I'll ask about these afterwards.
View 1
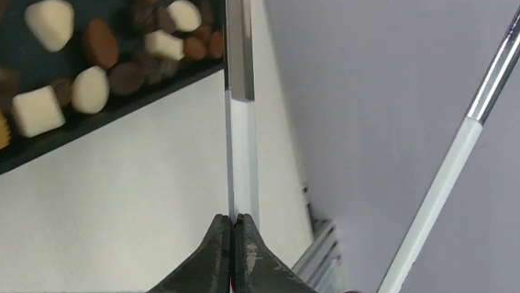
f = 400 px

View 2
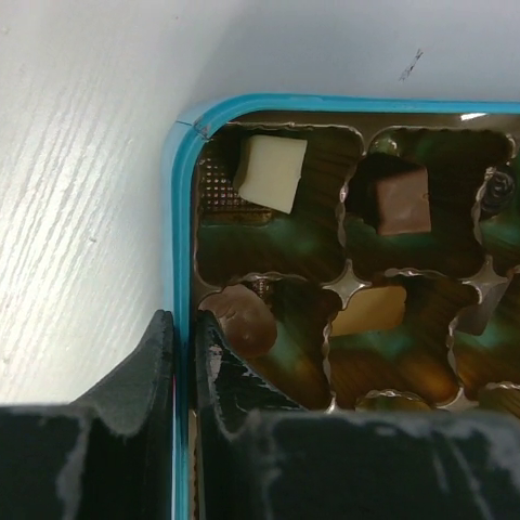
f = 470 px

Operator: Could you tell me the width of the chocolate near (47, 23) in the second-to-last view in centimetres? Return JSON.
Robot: {"estimate_cm": 3.3}
